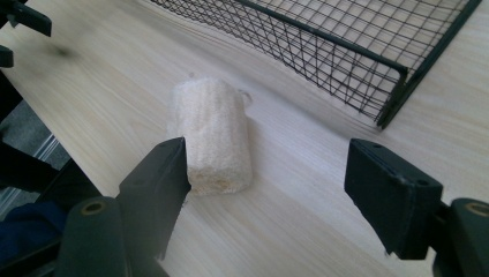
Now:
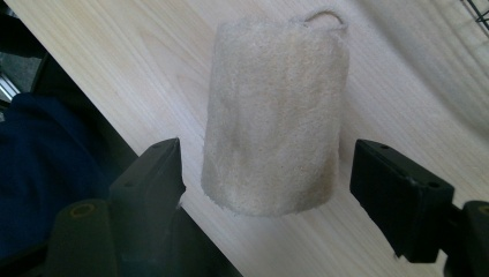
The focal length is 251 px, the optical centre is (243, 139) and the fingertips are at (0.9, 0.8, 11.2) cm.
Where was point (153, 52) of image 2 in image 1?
[138, 132]
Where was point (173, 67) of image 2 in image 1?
[150, 138]
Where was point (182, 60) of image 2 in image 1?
[156, 133]
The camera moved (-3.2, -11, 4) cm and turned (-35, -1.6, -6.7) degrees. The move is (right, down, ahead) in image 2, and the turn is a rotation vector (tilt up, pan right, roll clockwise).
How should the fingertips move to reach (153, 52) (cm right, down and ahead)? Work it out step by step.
Match in image 1: (138, 132)
Lens distortion: small
With the camera's turn undone = (138, 132) rotated by (35, 1.6, 6.7) degrees = (133, -63)
Disparity in y = -63 - 52 = -115 px
Pixels from centre = -63 - 139 = -202 px
Depth = (focal length · move down - pixels from centre · move ahead) / disparity = (251 · (-11) - (-202) · 4) / (-115) = (-2761 - (-808)) / (-115) = -1953 / (-115) = 17.0 cm
Right of the camera = (x - centre x) · depth / focal length = (153 - 243) · 17.0 / 251 = -6.1 cm
Down from the camera = (y - centre y) · depth / focal length = (52 - 139) · 17.0 / 251 = -5.9 cm
Offset = (right, down, depth) - fingertips = (-6.1, -5.9, 17.0) - (0.9, 0.8, 11.2) = (-7.0, -6.7, 5.8) cm
Between the fingers? no
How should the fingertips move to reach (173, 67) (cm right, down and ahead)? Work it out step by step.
Match in image 1: (150, 138)
Lens distortion: small
With the camera's turn undone = (150, 138) rotated by (35, 1.6, 6.7) degrees = (148, -51)
Disparity in y = -51 - 67 = -118 px
Pixels from centre = -51 - 139 = -190 px
Depth = (focal length · move down - pixels from centre · move ahead) / disparity = (251 · (-11) - (-190) · 4) / (-118) = (-2761 - (-760)) / (-118) = -2001 / (-118) = 17.0 cm
Right of the camera = (x - centre x) · depth / focal length = (173 - 243) · 17.0 / 251 = -4.7 cm
Down from the camera = (y - centre y) · depth / focal length = (67 - 139) · 17.0 / 251 = -4.9 cm
Offset = (right, down, depth) - fingertips = (-4.7, -4.9, 17.0) - (0.9, 0.8, 11.2) = (-5.6, -5.7, 5.8) cm
Between the fingers? no
